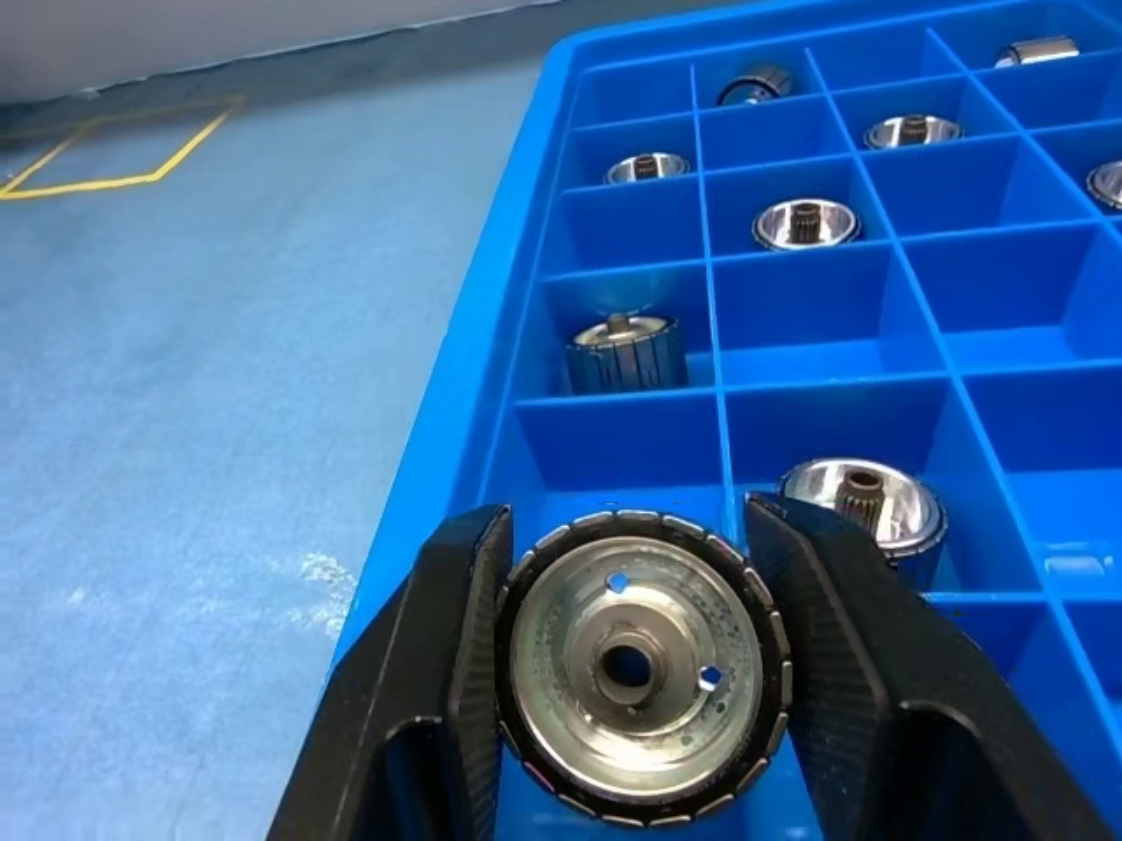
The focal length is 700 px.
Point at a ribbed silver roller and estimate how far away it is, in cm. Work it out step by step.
Location: (628, 351)
Edge pixels: (566, 356), (682, 348)
Span in the image = √((682 - 566)² + (356 - 348)²) = 116 px
Physical span ≈ 3.3 cm
Depth = focal length × physical span / span in the image = 700 × 3.3 / 116 = 19.9 cm
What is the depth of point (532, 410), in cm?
17.1
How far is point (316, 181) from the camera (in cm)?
42.1
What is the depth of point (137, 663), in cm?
19.2
